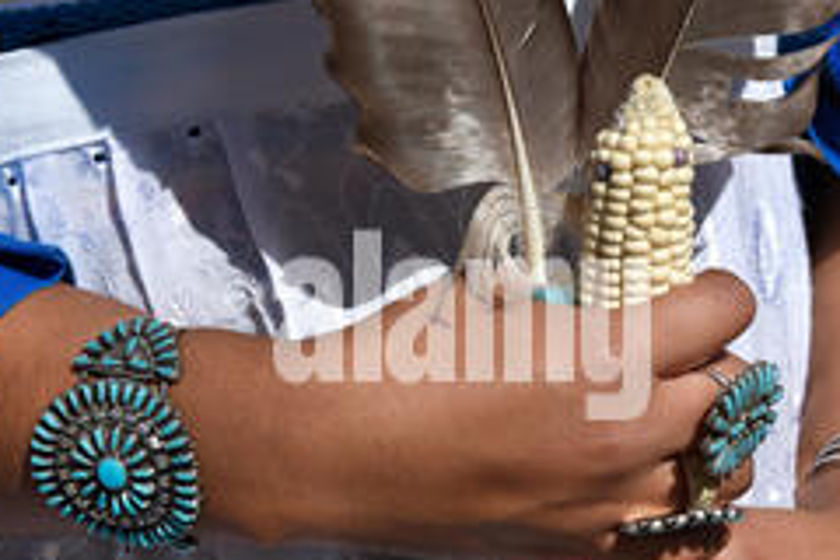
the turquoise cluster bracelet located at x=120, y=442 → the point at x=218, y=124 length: 10 cm
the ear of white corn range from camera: 55 cm
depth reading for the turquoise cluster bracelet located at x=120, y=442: 53 cm
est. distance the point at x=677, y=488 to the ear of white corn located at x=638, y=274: 6 cm
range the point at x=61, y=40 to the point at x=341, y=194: 9 cm
